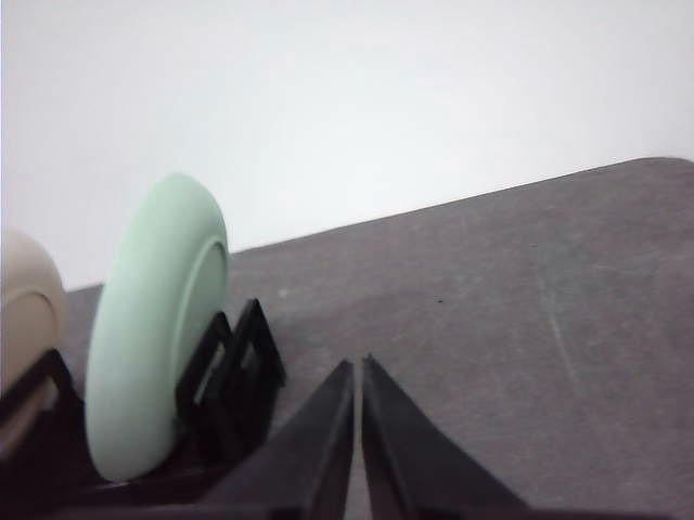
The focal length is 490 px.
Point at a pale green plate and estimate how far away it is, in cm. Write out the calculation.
Location: (165, 291)
Opposite edges: (102, 473), (201, 187)
Apparent span = √((201 - 102)² + (473 - 187)²) = 303 px
Real span ≈ 17.4 cm
Distance from the camera = focal length · real span / apparent span = 490 · 17.4 / 303 = 28.1 cm
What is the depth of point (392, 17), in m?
0.621
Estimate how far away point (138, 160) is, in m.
0.688
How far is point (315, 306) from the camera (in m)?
0.524
